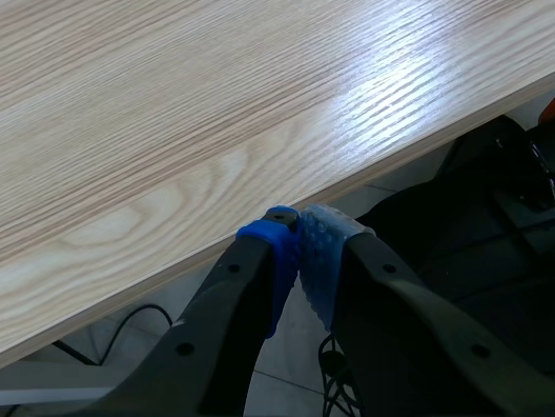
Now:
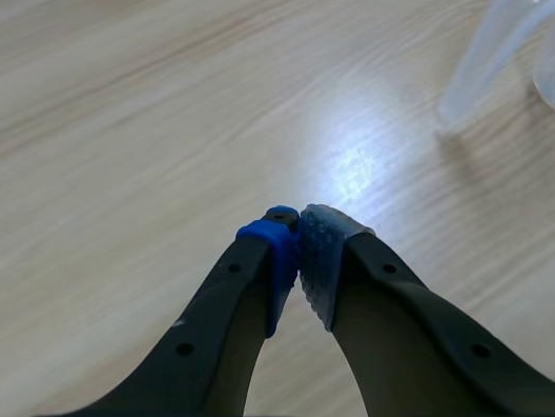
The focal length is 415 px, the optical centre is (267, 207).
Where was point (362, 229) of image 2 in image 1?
on the gripper
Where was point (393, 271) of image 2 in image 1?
on the gripper
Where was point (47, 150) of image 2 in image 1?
out of view
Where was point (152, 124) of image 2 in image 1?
out of view
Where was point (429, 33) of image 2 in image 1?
out of view
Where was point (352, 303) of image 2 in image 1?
on the gripper
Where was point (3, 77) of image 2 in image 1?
out of view
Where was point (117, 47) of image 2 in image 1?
out of view
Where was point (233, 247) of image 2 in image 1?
on the gripper
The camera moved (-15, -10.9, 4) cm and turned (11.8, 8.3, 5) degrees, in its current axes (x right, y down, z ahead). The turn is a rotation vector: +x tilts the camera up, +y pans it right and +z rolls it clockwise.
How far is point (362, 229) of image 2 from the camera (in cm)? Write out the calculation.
Same point in image 1: it moves with the camera, so can't triangulate
Depth: about 11.4 cm
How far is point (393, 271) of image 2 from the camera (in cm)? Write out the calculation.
Same point in image 1: it moves with the camera, so can't triangulate
Depth: about 9.8 cm
